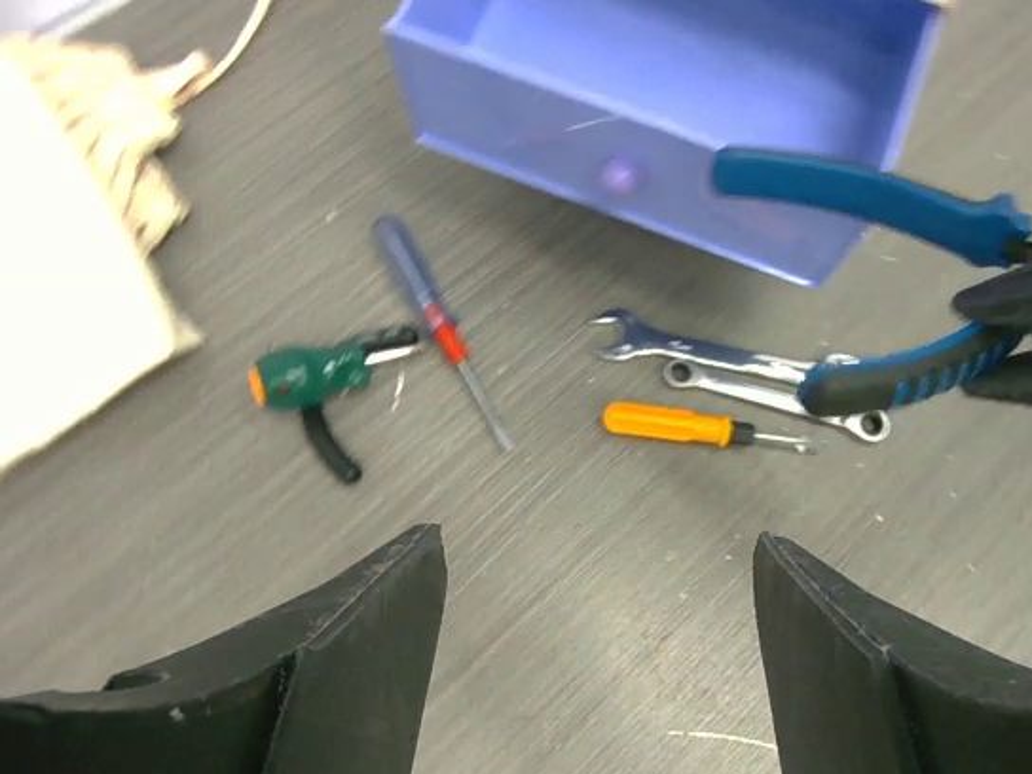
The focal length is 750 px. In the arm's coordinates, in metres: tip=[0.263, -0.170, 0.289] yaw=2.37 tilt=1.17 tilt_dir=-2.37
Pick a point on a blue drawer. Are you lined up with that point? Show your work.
Blue drawer: at (600, 103)
Spot straight below the gripper: (569, 629)
Gap right in the picture ≈ 0.006 m
Gap up in the picture ≈ 0.205 m
Picture right, in the arm's axes = (cos(yaw), sin(yaw)) = (cos(2.37), sin(2.37)) = (-0.717, 0.697)
Picture up, in the arm's axes = (-sin(yaw), cos(yaw)) = (-0.697, -0.717)
Move = gap right * picture right + gap up * picture up = 0.006 * (-0.717, 0.697) + 0.205 * (-0.697, -0.717) = (-0.147, -0.143) m
New position = tip + move = (0.263, -0.170) + (-0.147, -0.143) = (0.116, -0.313) m
Distance to move = sqrt((-0.147)^2 + (-0.143)^2) = 0.205 m
Lined up (within 0.02 m)? 0.205 >= 0.02, so no
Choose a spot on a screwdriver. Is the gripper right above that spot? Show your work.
Screwdriver: at (406, 264)
Spot straight below the gripper: (569, 629)
Gap right in the picture ≈ -0.101 m
Gap up in the picture ≈ 0.209 m
Picture right, in the arm's axes = (cos(yaw), sin(yaw)) = (cos(2.37), sin(2.37)) = (-0.717, 0.697)
Picture up, in the arm's axes = (-sin(yaw), cos(yaw)) = (-0.697, -0.717)
Move = gap right * picture right + gap up * picture up = -0.101 * (-0.717, 0.697) + 0.209 * (-0.697, -0.717) = (-0.073, -0.220) m
New position = tip + move = (0.263, -0.170) + (-0.073, -0.220) = (0.190, -0.390) m
Distance to move = sqrt((-0.073)^2 + (-0.220)^2) = 0.232 m
Lined up (within 0.02 m)? 0.232 >= 0.02, so no
